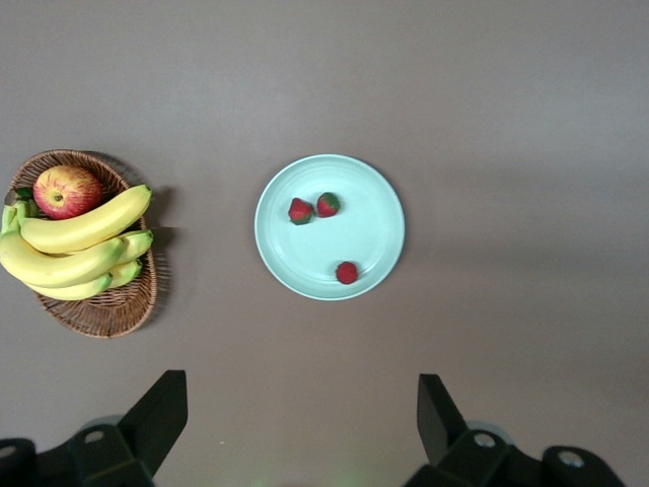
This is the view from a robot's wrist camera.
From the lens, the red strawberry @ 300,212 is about fifty-two centimetres away.
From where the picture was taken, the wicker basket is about sixty-one centimetres away.
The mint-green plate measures twenty centimetres across.
